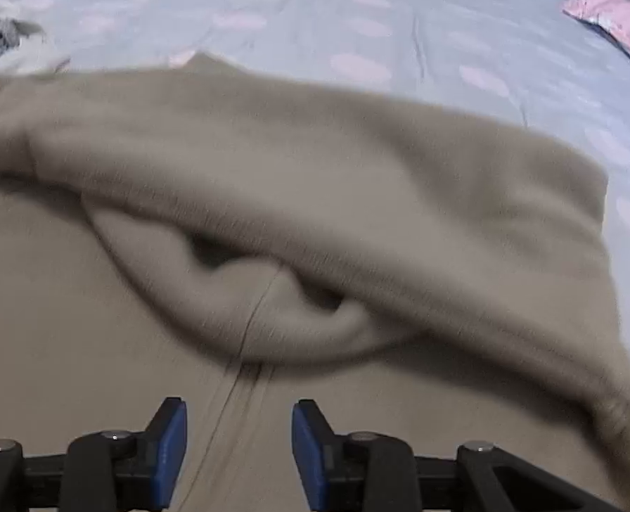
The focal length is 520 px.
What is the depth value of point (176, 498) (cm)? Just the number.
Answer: 21.3
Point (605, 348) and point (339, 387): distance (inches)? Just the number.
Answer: 6.1
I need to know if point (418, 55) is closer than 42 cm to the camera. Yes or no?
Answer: no
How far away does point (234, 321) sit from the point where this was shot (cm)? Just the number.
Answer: 25.6
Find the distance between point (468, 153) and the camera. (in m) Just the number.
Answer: 0.354
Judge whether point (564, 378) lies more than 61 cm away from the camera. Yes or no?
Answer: no
